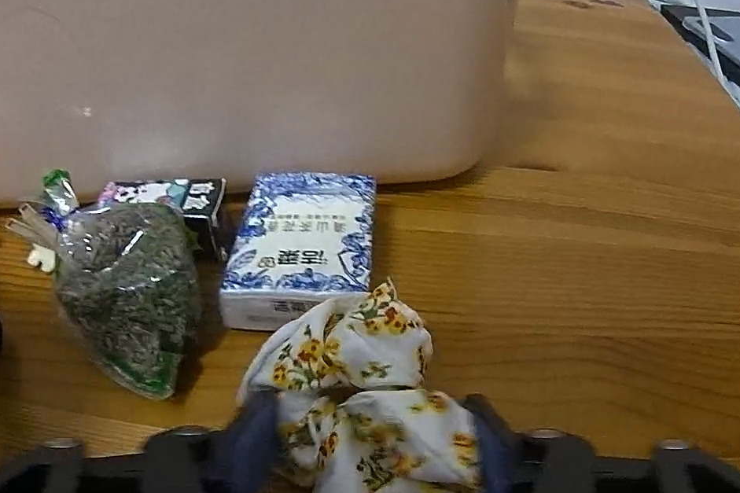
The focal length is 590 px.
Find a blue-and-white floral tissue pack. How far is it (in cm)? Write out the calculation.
Pixel: (306, 233)
Endpoints: (232, 248), (370, 256)
Span in pixels = √((370 - 232)² + (256 - 248)²) = 138 px
Actual span ≈ 4.6 cm
Distance = focal length × actual span / span in pixels = 590 × 4.6 / 138 = 19.7 cm
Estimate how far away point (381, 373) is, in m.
0.129
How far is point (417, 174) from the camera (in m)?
0.235
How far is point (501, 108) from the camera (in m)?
0.300
